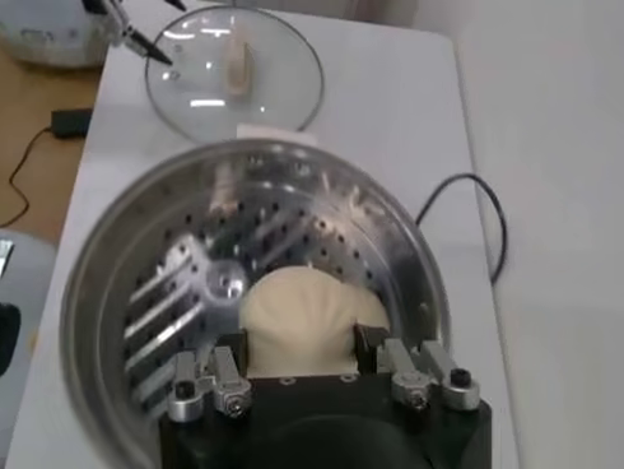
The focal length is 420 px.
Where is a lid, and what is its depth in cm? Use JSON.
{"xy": [242, 77], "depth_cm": 61.8}
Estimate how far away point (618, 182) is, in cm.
39.9
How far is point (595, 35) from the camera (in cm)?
44.2
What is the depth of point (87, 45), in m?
1.501
